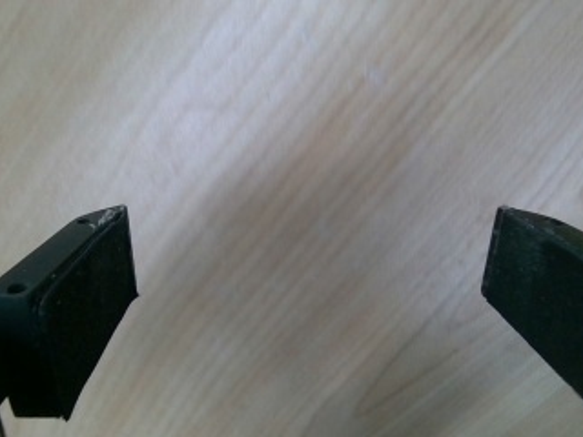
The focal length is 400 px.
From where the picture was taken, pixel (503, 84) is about 12.4 cm away.
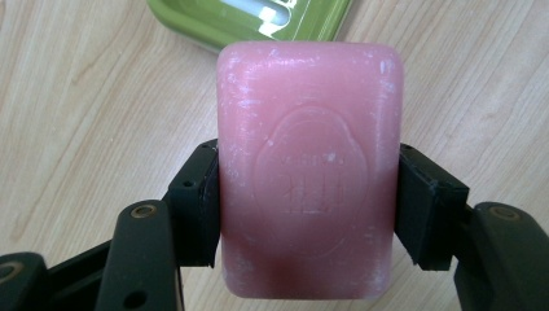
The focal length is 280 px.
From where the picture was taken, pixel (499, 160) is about 15.9 cm away.
